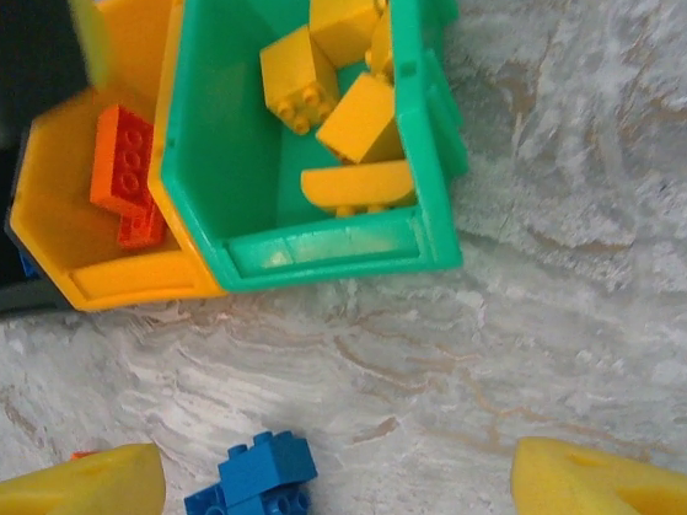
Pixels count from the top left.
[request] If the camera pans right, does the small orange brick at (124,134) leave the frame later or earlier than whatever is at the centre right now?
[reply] earlier
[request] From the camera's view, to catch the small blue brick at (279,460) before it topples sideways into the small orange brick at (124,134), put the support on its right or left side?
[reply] left
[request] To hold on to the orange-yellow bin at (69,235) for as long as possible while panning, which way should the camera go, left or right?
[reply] left
